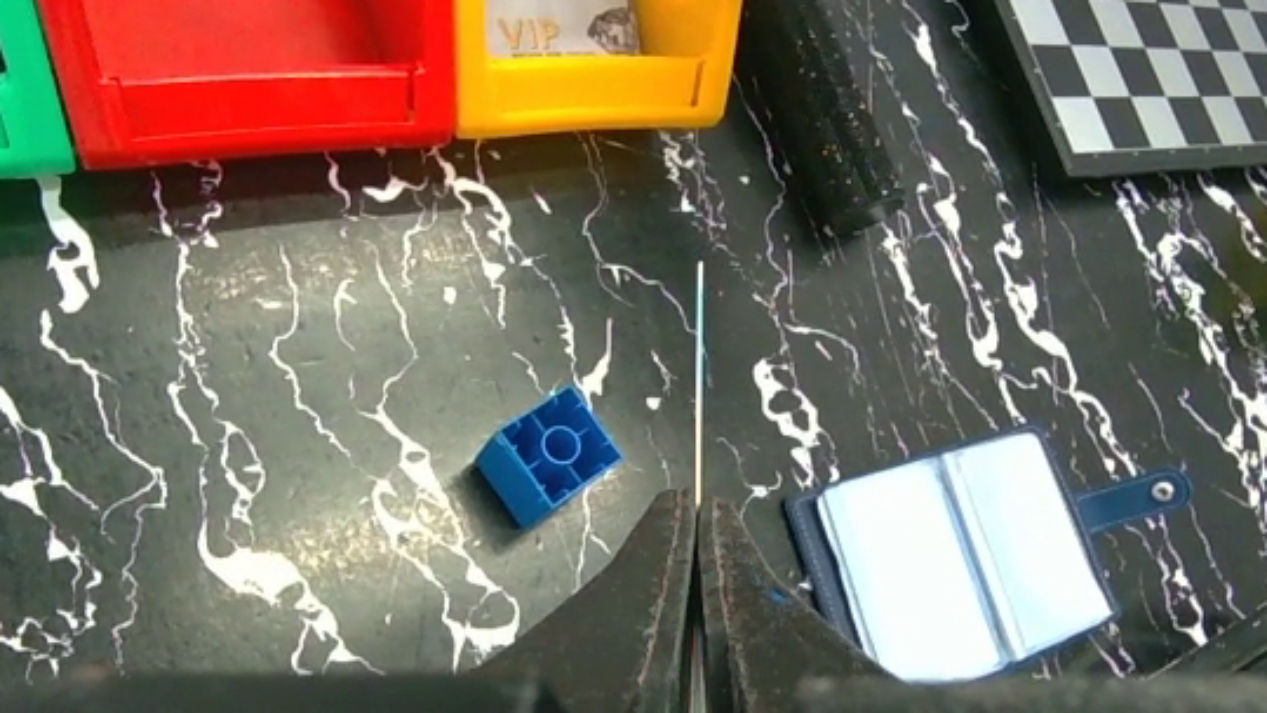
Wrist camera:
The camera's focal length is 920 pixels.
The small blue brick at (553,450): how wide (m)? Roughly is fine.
0.04m
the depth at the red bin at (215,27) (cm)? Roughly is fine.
34cm
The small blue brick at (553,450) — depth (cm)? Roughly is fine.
32cm
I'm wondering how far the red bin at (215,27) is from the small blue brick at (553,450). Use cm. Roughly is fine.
21cm
